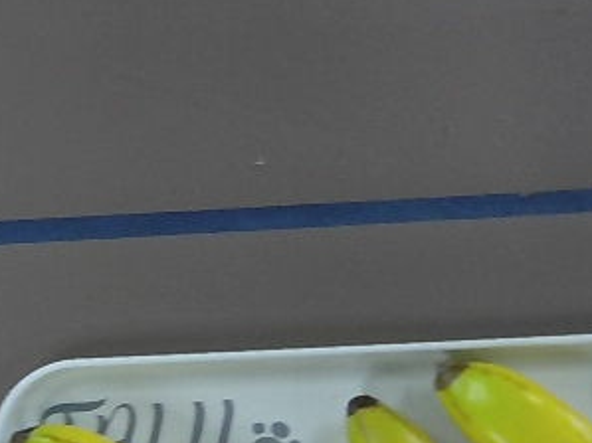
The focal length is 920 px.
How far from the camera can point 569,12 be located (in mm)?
406

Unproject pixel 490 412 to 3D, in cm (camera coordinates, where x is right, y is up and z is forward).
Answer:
(7.2, -7.2, 35.1)

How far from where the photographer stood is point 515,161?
0.396 meters

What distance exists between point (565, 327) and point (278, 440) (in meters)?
0.127

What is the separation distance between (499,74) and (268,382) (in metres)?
0.162

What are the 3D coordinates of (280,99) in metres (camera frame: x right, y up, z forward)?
(-0.007, 0.051, 0.392)

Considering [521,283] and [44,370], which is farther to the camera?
[521,283]

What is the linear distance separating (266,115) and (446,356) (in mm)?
124

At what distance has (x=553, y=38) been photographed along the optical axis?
0.404 meters

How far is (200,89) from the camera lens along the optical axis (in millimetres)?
390

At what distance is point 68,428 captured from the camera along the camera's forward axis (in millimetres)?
347

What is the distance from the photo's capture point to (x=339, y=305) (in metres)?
0.382

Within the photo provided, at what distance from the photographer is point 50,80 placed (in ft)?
1.263

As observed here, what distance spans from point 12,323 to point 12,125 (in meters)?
0.083

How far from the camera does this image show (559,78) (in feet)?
1.320

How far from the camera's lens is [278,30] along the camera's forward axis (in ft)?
1.298

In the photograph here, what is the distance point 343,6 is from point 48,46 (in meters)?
0.126

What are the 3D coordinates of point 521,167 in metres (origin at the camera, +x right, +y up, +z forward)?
(0.093, 0.022, 0.396)

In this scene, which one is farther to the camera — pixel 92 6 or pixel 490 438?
pixel 92 6

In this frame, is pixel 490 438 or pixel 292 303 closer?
pixel 490 438

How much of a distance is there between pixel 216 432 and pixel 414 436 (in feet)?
0.262
